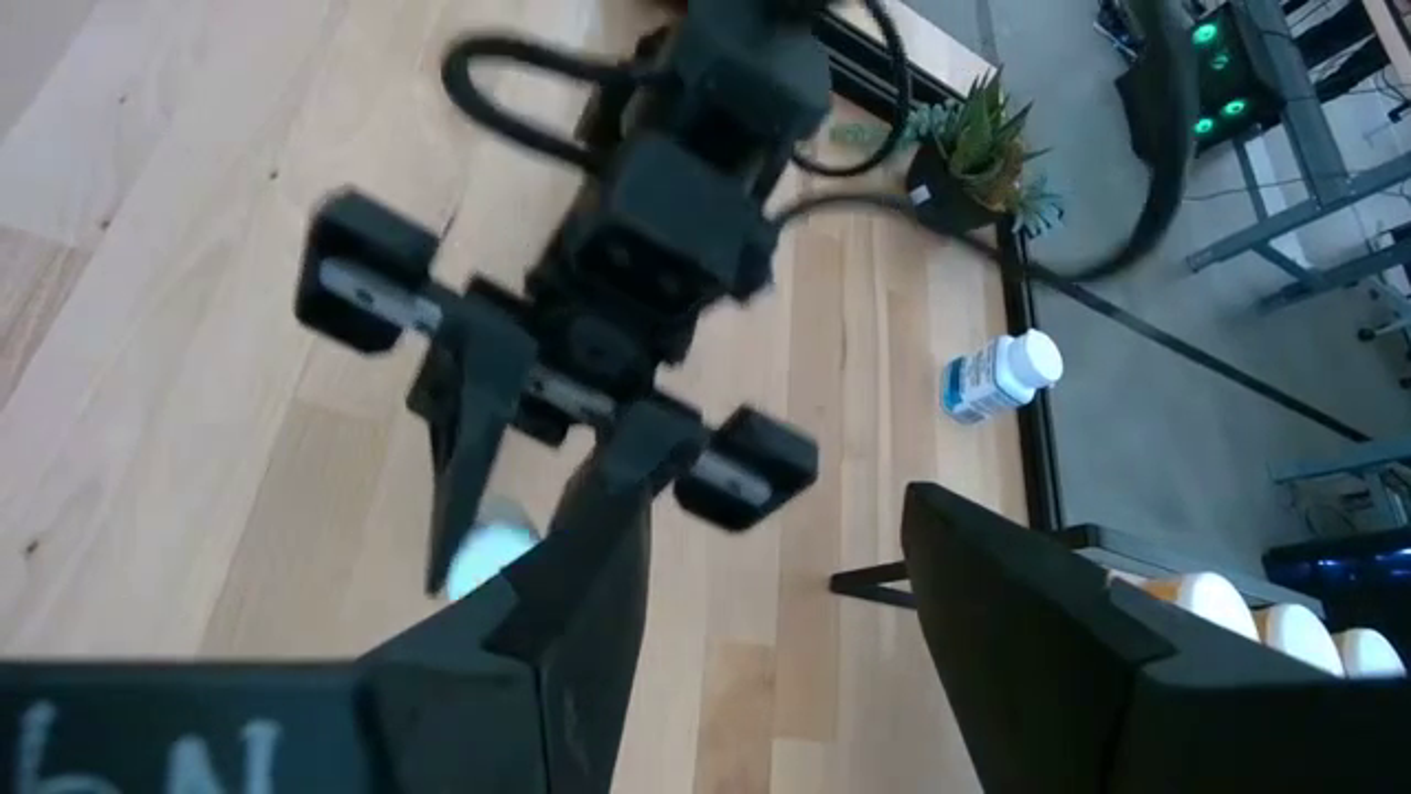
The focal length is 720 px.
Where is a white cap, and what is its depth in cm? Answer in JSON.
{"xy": [1037, 360], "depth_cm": 51.8}
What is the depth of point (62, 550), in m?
0.276
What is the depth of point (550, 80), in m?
0.484
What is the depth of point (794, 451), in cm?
25.0
